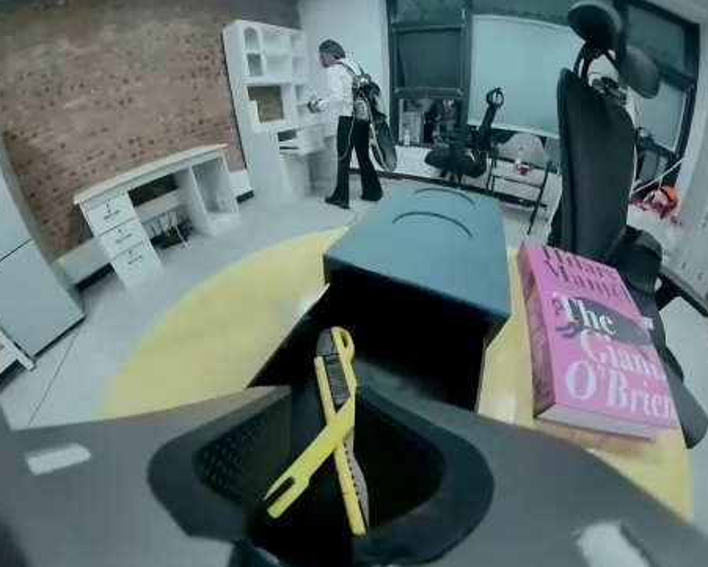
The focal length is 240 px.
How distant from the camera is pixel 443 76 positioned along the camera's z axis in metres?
2.130

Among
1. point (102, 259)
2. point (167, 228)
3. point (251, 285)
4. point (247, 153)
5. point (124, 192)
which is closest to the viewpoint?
point (251, 285)

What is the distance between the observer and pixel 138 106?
118.1 centimetres

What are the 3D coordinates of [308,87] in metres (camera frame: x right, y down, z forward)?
(-0.489, -2.388, 2.314)

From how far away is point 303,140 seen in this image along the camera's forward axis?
1890mm

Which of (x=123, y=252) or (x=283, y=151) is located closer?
(x=123, y=252)

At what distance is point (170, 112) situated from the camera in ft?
4.716

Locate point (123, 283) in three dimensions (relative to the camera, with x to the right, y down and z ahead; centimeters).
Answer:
(-179.9, 2.4, 135.1)

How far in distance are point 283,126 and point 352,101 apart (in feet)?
3.228

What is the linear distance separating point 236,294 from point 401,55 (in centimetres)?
343.4

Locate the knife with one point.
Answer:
(341, 423)

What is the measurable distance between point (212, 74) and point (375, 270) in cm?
281.7

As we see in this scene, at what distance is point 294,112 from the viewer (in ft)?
7.757

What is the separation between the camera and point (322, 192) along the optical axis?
255.7 centimetres

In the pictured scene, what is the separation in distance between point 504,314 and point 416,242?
10.5 cm

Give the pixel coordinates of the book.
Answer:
(592,336)

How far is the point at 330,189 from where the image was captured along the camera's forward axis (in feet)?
8.591

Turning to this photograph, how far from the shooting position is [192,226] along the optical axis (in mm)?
1974

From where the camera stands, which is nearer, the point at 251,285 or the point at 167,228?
the point at 251,285
